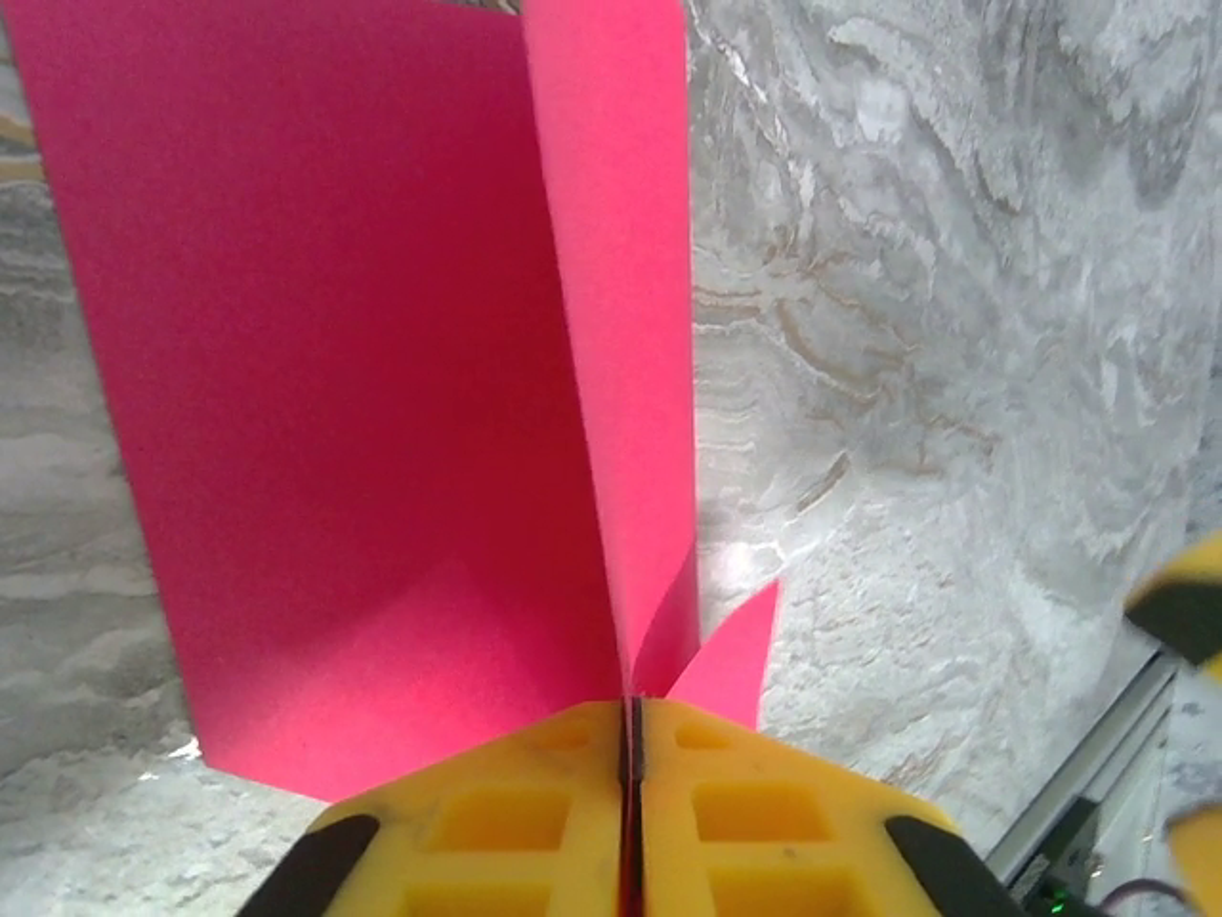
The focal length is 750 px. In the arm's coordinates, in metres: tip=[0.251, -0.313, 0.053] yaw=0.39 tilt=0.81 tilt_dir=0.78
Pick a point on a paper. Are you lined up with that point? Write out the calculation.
Paper: pixel (401, 409)
Going straight down, the gripper lands at: (468, 653)
Offset right in the picture ≈ -0.011 m
Offset up in the picture ≈ 0.039 m
Picture right, in the arm's axes = (cos(yaw), sin(yaw)) = (cos(0.39), sin(0.39)) = (0.925, 0.380)
Picture up, in the arm's axes = (-sin(yaw), cos(yaw)) = (-0.380, 0.925)
Move = offset right × picture right + offset up × picture up = -0.011 × (0.925, 0.380) + 0.039 × (-0.380, 0.925) = (-0.025, 0.032) m
Goal = tip + move = (0.251, -0.313) + (-0.025, 0.032) = (0.226, -0.281) m
Distance to move = √((-0.025)² + 0.032²) = 0.041 m
Lined up (within 0.02 m)? 0.041 ≥ 0.02, so no
